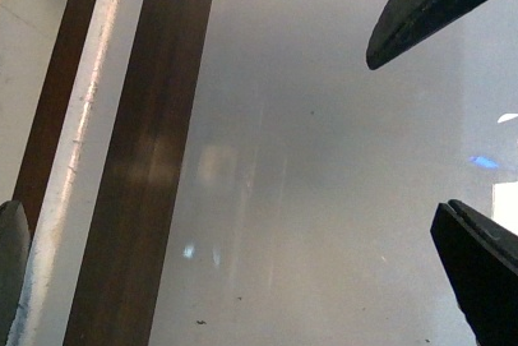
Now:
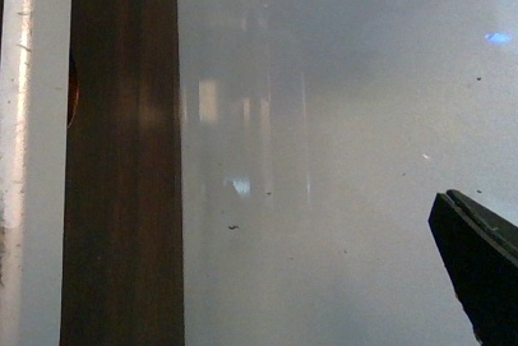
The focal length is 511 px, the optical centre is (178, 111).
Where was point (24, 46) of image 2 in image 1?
[71, 169]
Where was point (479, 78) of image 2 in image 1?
hidden
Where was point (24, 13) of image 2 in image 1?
[76, 143]
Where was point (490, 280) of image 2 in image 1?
on the gripper
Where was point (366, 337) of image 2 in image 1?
out of view
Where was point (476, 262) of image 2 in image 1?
on the gripper
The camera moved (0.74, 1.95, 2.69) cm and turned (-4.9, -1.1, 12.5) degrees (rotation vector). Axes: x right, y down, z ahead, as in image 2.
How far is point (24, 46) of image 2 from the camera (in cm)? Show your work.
In image 1: (71, 169)
Lens distortion: small
Without the rotation = (71, 169) rotated by (4.9, 1.1, -12.5) degrees = (92, 146)
Parallax in y = 146 − 46 = 100 px
Pixels from centre = 146 − 111 = 35 px
Depth = (focal length × move down − pixels from centre × move ahead) ÷ parallax = (511 × 1.95 − 35 × 2.69) ÷ 100 = (996.45 − 94.15) ÷ 100 = 902.3 ÷ 100 = 9.0 cm
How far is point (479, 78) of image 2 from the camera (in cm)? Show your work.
In image 1: hidden, so can't triangulate
Depth by eye ≈ 21.4 cm
